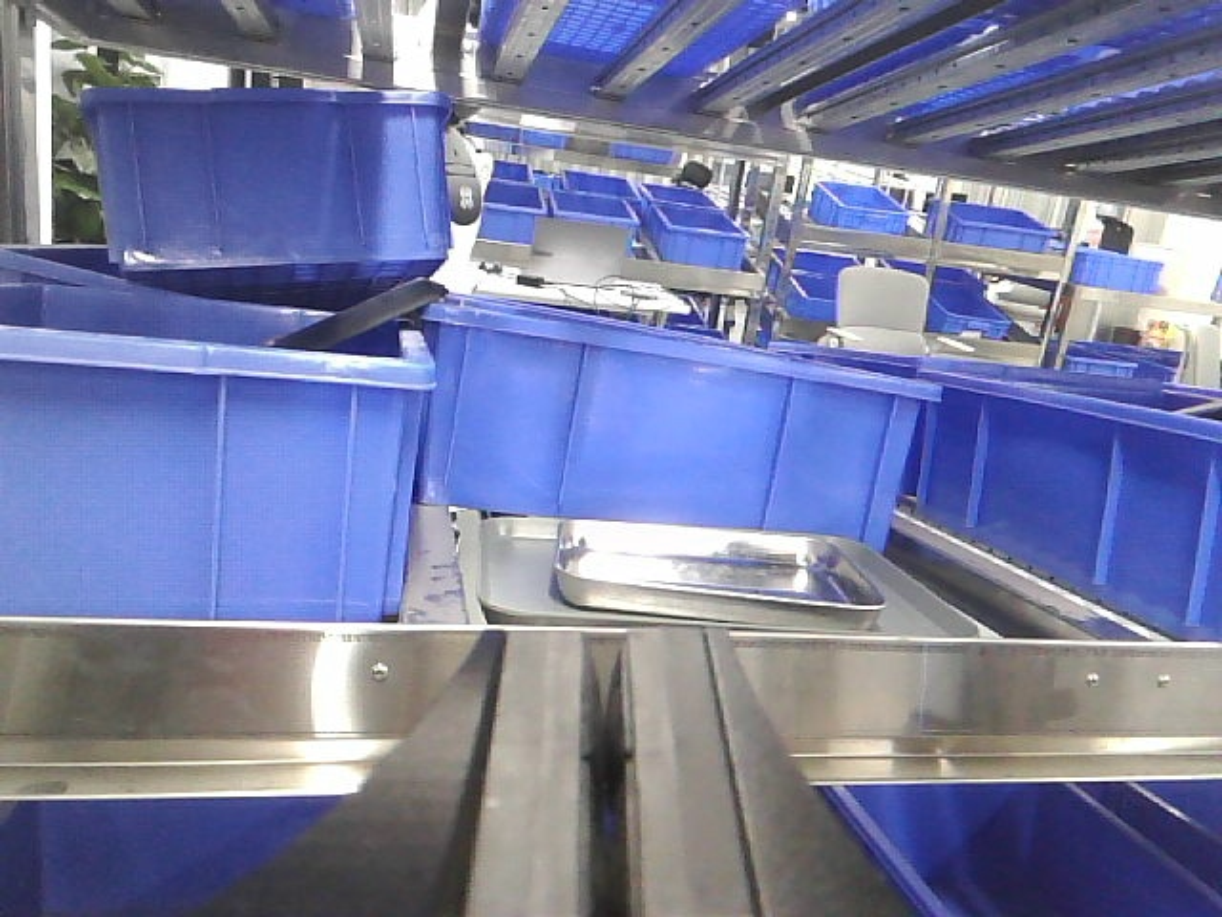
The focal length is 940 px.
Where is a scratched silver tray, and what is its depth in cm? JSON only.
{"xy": [642, 553], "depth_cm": 78.5}
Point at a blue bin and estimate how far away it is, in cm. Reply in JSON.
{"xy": [562, 415], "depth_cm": 82.0}
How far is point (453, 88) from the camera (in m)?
1.21
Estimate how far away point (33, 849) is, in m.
0.91
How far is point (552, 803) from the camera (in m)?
0.08
